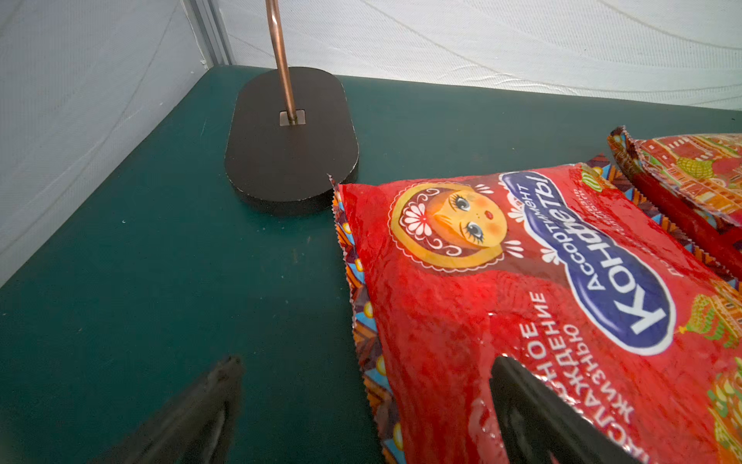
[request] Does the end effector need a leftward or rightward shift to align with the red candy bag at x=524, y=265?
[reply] right
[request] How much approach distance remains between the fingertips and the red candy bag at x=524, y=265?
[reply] 0.048m
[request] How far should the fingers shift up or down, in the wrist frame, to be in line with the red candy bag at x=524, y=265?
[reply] 0.011m up
